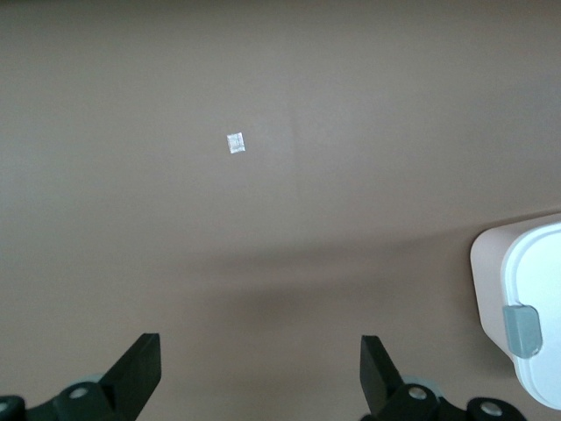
Input: Treated as a south-up map, would the lid located at (532,260) lie to the north of the small white tag located at (237,145)?
Output: yes
Input: Which side of the small white tag located at (237,145), left or right as the camera sees it, would you poke so that it slides closer to the lid located at (532,260)?
Output: left
